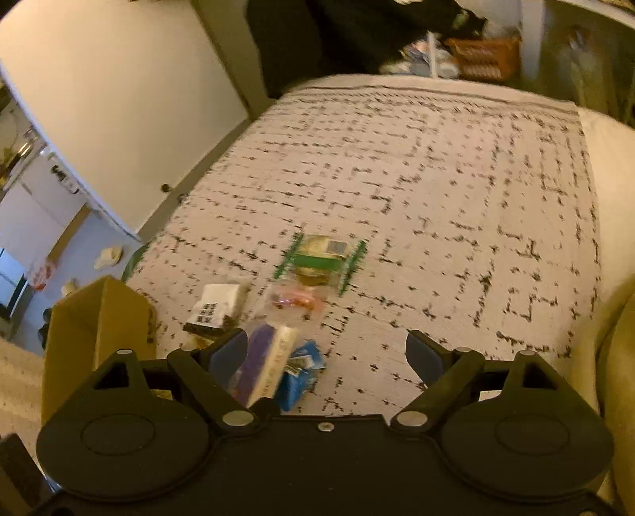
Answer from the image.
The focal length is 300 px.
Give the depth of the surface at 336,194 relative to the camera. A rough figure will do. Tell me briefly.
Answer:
36 centimeters from the camera.
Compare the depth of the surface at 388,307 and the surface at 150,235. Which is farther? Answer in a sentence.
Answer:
That would be the surface at 150,235.
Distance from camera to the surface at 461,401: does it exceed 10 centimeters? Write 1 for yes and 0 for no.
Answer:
0
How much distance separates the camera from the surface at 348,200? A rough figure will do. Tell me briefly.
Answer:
About 35 centimeters from the camera.
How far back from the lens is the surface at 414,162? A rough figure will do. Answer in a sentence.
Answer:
I'd say 35 centimeters.
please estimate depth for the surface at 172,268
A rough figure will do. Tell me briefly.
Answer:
Close to 39 centimeters.
